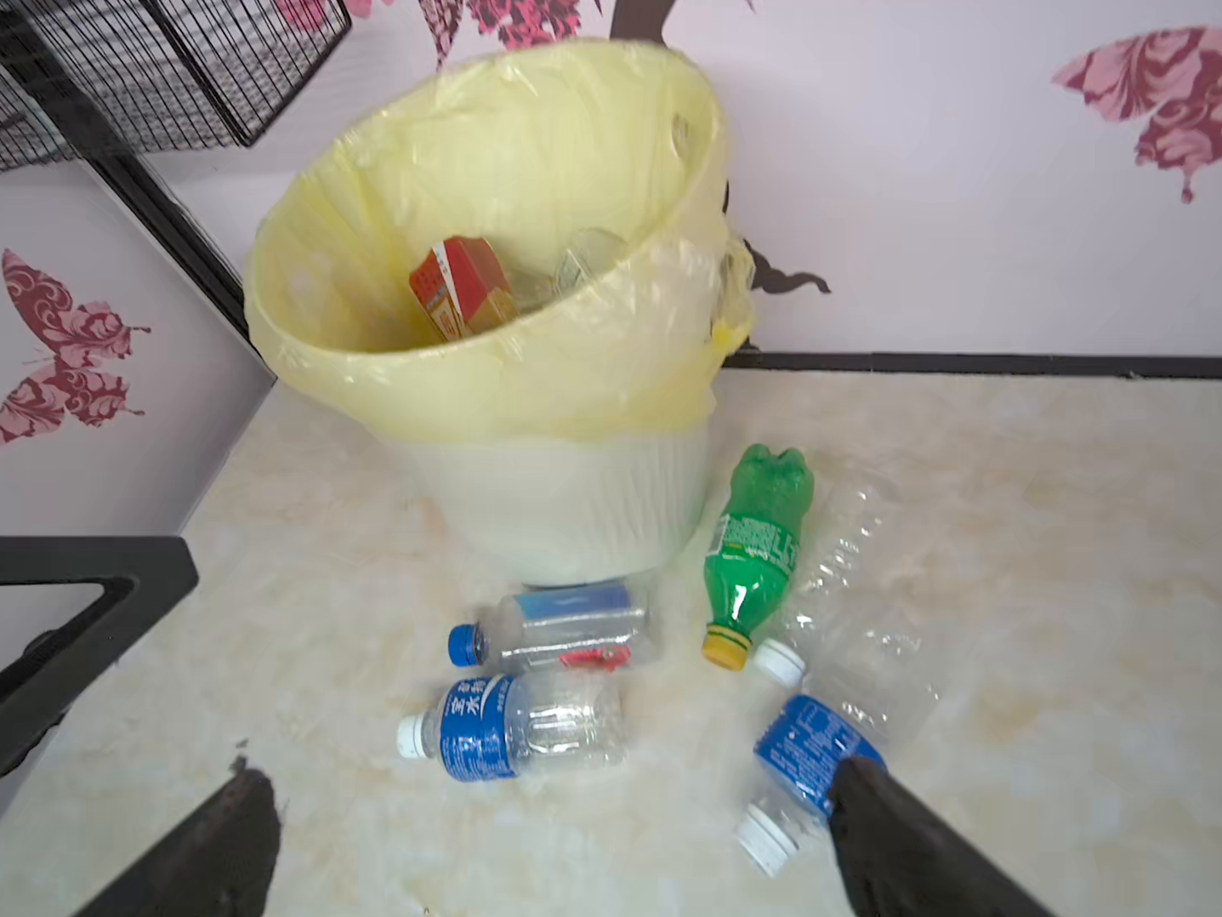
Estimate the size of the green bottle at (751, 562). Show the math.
Actual size ≈ 16.2 cm
Opposite edges: (719, 666), (787, 449)
Size in the image = sqrt((787 - 719)^2 + (666 - 449)^2) = 227 px
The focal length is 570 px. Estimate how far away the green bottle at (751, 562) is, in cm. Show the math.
Distance from the camera = focal length * actual size / size in the image = 570 * 16.2 / 227 = 40.7 cm
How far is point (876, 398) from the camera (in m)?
0.511
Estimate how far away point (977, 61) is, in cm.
38.1
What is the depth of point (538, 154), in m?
0.420
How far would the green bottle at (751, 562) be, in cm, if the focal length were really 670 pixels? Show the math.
Distance from the camera = focal length * actual size / size in the image = 670 * 16.2 / 227 = 47.8 cm
